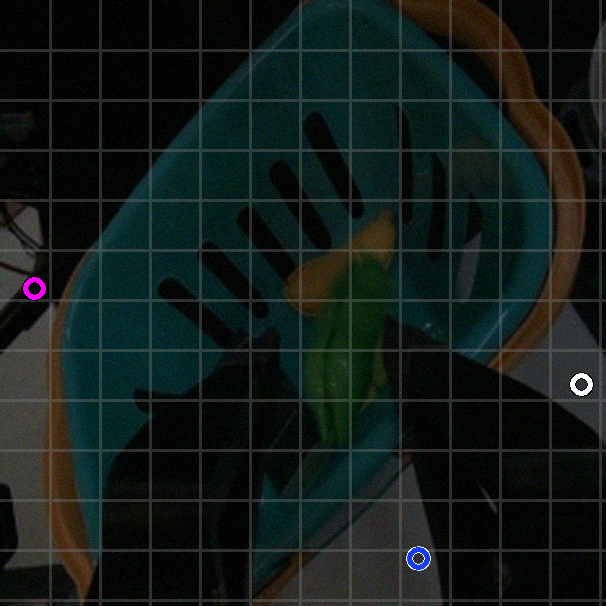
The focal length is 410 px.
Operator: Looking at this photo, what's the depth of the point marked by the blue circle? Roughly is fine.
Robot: approx. 0.24 metres
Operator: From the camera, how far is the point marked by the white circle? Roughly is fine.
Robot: approx. 0.24 metres
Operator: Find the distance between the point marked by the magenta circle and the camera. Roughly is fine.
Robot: approx. 0.38 metres
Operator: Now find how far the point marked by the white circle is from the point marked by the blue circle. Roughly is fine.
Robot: approx. 0.12 metres
